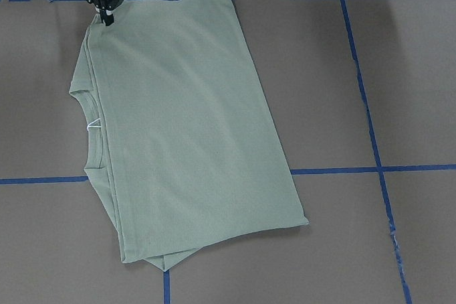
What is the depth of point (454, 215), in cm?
82.5
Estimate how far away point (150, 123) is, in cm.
87.3
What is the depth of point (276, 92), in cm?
91.6
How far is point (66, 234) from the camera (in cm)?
78.4
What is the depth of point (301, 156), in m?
0.859
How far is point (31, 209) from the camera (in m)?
0.798
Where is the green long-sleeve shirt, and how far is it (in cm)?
(193, 158), 84.2 cm
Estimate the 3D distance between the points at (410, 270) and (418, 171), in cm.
18.2
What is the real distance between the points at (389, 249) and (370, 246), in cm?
3.3
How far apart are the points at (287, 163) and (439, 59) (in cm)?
41.5
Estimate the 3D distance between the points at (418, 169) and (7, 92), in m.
0.792
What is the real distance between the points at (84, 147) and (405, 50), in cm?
68.5
